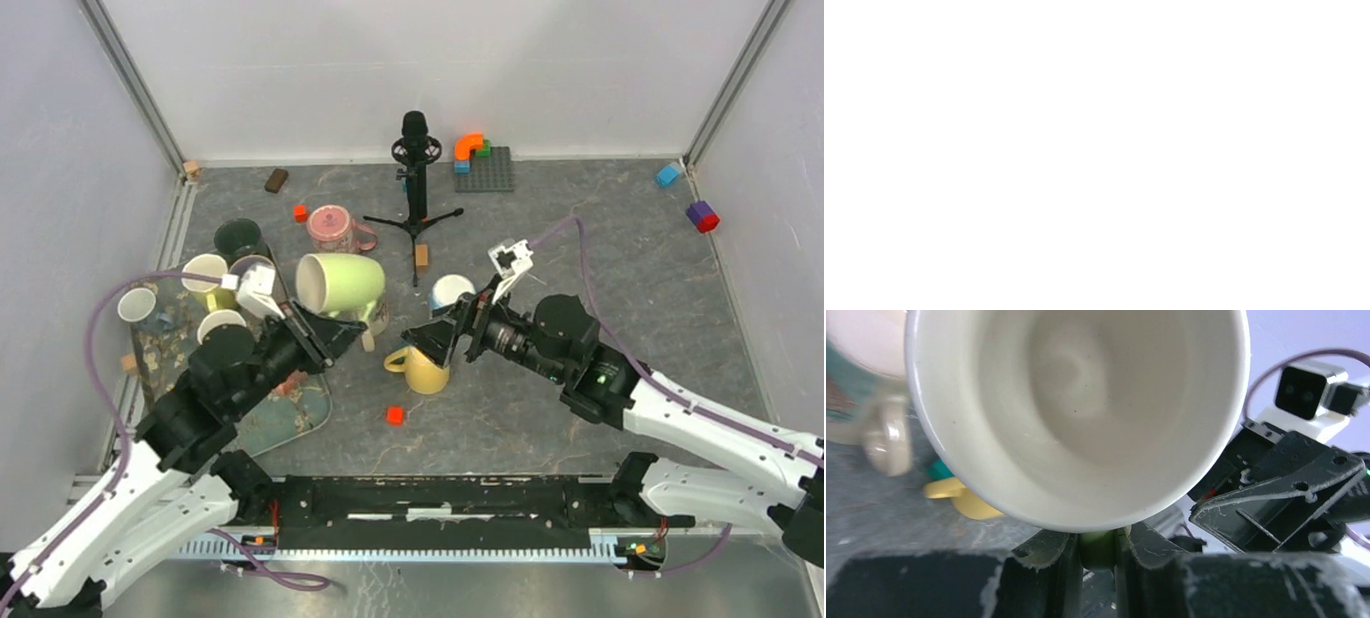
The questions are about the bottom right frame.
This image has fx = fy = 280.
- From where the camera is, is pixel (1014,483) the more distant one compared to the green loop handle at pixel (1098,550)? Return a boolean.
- false
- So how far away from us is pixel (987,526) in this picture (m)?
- About 0.372 m from the camera.
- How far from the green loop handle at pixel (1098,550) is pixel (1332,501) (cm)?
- About 18.4 cm apart.
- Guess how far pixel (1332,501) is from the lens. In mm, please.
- Roughly 193 mm from the viewpoint.
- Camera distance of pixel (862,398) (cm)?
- Somewhere near 21.5 cm.
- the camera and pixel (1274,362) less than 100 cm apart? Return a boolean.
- true
